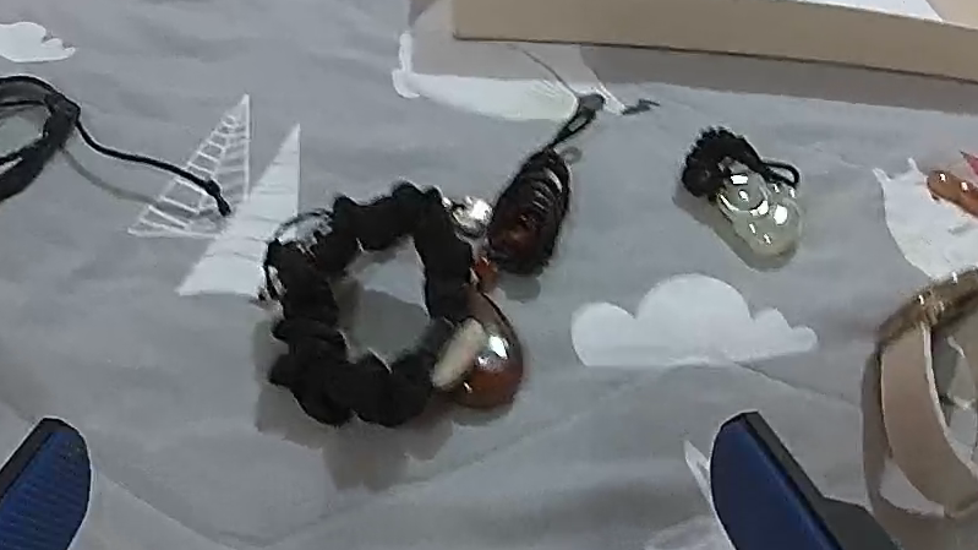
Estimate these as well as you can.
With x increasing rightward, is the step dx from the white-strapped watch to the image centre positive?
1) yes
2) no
2) no
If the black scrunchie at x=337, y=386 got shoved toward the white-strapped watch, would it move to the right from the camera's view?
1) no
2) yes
2) yes
